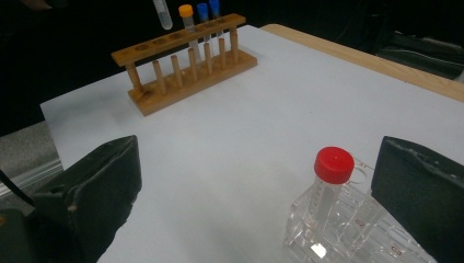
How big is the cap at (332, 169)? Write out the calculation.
Real span ≈ 2.1 cm
Opposite edges: (328, 182), (339, 148)
Span in pixels = √((339 - 328)² + (182 - 148)²) = 36 px
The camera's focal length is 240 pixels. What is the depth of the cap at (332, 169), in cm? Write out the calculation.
Depth = focal length × real span / span in pixels = 240 × 2.1 / 36 = 14.0 cm
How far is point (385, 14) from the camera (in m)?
1.36
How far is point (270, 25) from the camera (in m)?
0.67
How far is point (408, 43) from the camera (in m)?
1.78
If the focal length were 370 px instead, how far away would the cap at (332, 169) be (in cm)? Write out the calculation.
Depth = focal length × real span / span in pixels = 370 × 2.1 / 36 = 21.6 cm
